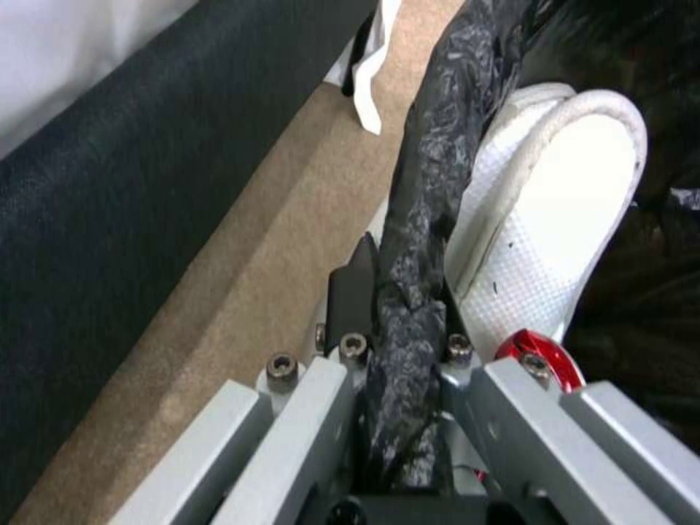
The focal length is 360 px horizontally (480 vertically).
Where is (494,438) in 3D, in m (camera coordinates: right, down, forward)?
(0.034, 0.031, 0.082)

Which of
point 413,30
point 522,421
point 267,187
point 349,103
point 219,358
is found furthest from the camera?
point 413,30

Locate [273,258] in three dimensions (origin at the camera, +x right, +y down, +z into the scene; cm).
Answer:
(-10.9, -0.3, 51.8)

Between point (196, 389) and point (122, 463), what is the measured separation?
0.287 feet

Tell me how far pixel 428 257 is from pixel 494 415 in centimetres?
3.6

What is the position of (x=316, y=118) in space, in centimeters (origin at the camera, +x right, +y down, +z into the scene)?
(-6.0, -19.6, 65.4)

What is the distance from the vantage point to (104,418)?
373 mm

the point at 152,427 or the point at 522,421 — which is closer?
the point at 522,421

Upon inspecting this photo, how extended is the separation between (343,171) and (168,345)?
1.148ft

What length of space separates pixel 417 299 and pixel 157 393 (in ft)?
1.289

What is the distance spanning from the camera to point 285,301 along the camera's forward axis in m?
0.499

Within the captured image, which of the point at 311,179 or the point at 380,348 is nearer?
the point at 380,348

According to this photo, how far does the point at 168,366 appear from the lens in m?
0.413

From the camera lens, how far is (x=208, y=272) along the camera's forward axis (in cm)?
47.5

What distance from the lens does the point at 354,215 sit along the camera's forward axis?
59.8 cm

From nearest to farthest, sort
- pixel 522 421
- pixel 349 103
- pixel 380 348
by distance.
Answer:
1. pixel 522 421
2. pixel 380 348
3. pixel 349 103

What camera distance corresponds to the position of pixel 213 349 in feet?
1.441

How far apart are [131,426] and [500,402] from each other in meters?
0.413

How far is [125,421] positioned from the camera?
0.377 m

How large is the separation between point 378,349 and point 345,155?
571 mm

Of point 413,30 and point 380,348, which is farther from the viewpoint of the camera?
point 413,30

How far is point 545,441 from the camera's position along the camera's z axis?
0.068m

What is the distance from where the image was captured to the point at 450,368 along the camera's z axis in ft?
0.313
